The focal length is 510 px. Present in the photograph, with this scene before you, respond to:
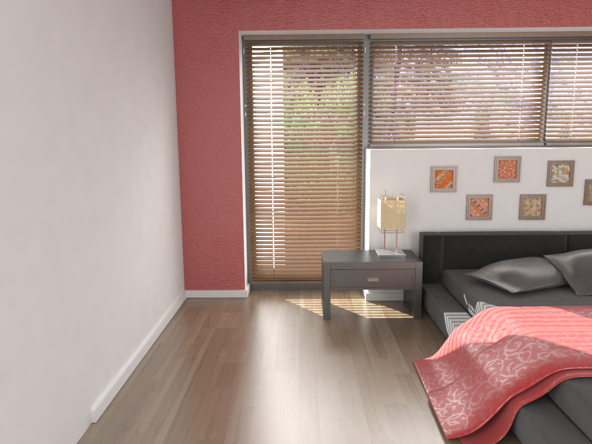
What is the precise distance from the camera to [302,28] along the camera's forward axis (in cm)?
389

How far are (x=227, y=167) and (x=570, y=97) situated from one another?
284 centimetres

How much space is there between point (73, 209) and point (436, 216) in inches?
108

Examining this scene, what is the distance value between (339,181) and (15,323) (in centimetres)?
296

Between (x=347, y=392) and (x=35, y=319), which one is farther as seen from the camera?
(x=347, y=392)

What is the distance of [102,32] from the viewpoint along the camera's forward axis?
253cm

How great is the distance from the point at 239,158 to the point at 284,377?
1.88 m

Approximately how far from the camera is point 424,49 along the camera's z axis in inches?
163

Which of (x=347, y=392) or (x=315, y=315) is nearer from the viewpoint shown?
(x=347, y=392)

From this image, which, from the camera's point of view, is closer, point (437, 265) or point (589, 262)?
point (589, 262)

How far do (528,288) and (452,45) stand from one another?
6.76 feet

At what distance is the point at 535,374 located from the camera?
2.16 m

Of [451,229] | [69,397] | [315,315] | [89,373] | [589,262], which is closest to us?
[69,397]

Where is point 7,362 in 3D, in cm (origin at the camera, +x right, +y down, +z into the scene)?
(-96, 46, 170)

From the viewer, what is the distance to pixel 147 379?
2.79 m

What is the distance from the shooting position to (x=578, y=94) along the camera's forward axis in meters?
4.12

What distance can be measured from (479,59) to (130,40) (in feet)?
8.79

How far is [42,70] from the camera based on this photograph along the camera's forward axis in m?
1.94

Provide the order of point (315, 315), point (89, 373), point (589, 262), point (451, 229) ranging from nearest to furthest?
point (89, 373), point (589, 262), point (315, 315), point (451, 229)

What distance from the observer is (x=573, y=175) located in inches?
155

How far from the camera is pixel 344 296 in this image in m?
4.23

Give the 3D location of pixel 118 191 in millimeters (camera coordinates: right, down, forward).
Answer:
(-946, -165, 2727)

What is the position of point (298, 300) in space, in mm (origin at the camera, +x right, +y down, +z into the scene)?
(16, 632, 4136)
